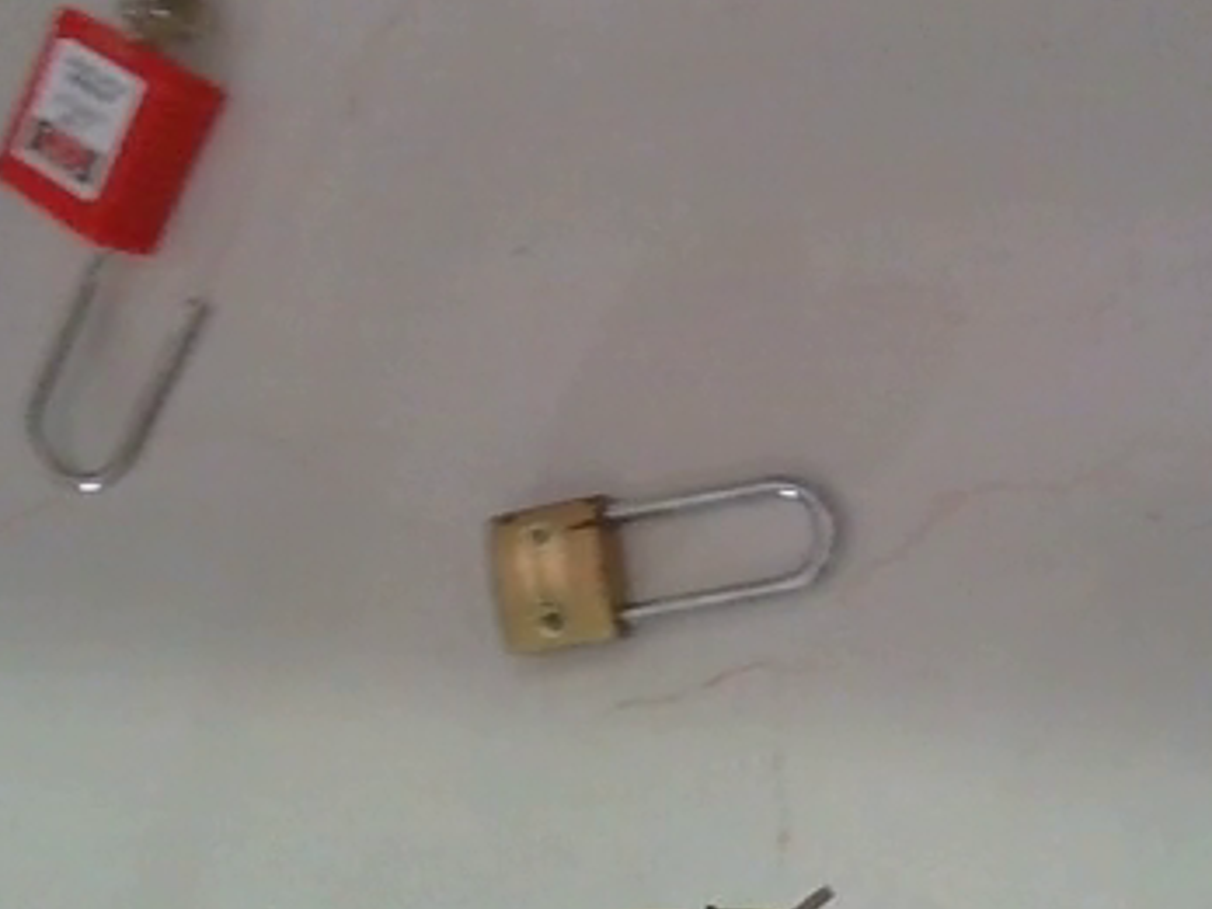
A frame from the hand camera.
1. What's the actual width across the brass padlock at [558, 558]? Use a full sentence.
Width-wise, the brass padlock at [558, 558] comes in at 0.9 in.
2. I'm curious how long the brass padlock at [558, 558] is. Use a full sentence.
From one end to the other, the brass padlock at [558, 558] is roughly 2.8 in.
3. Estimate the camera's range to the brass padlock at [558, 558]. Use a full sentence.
The z-distance from the camera to the brass padlock at [558, 558] is 11.1 in.
